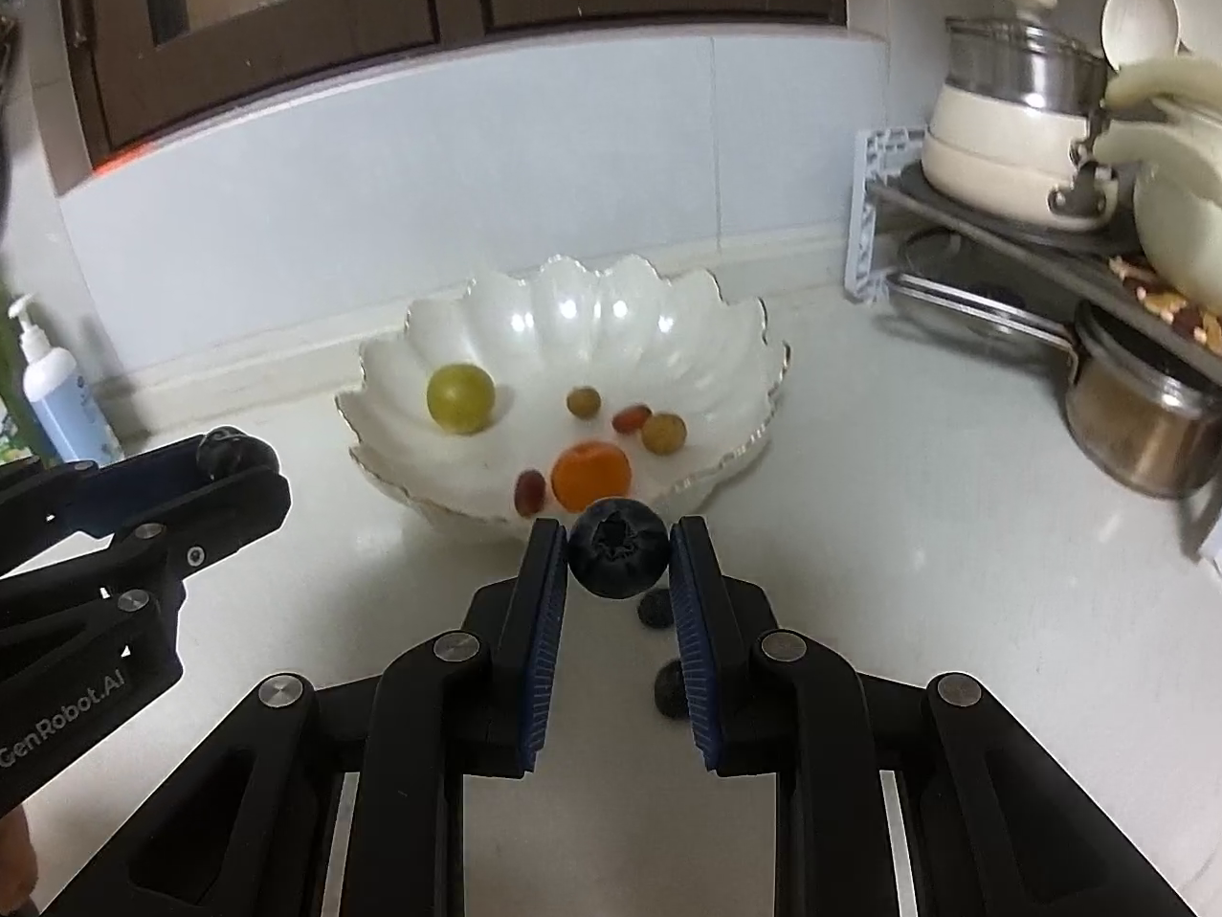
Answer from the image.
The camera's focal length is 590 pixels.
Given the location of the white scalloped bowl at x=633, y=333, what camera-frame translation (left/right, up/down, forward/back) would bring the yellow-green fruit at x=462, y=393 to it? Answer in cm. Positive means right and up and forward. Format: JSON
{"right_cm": 11.5, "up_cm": 4.5, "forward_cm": 8.1}

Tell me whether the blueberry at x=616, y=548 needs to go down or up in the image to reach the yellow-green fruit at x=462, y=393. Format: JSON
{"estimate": "up"}

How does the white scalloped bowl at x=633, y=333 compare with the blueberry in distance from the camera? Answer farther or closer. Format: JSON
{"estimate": "farther"}

